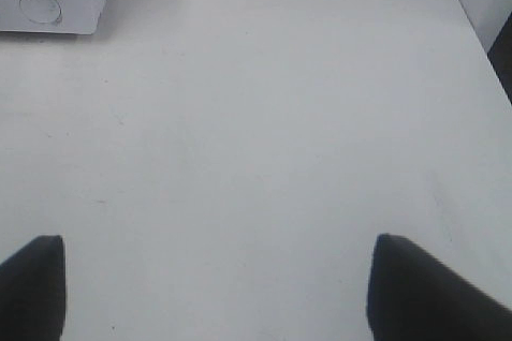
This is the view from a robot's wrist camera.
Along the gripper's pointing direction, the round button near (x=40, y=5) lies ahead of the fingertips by 39.7 centimetres.
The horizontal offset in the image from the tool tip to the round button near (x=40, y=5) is 15.3 centimetres left.
